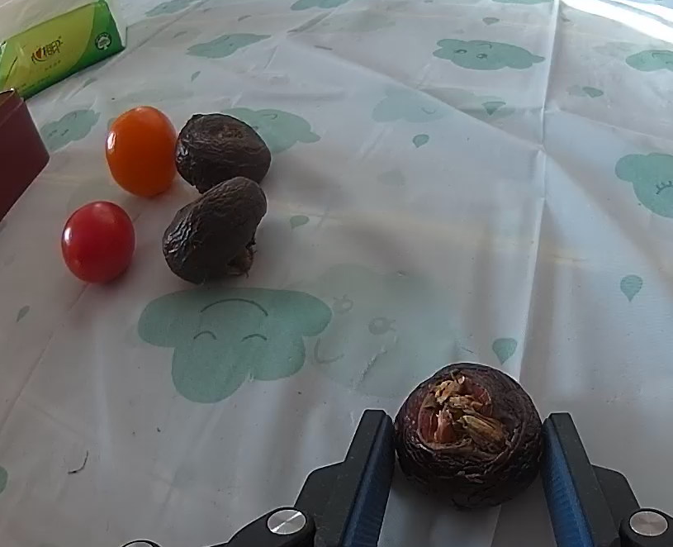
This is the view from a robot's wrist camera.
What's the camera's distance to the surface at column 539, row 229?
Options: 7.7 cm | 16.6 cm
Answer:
16.6 cm
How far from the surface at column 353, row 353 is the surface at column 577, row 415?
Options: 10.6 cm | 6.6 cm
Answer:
6.6 cm
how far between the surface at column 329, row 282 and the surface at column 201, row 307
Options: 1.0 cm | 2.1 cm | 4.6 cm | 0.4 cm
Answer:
4.6 cm
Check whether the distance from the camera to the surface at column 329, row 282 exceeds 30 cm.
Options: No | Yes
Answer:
No
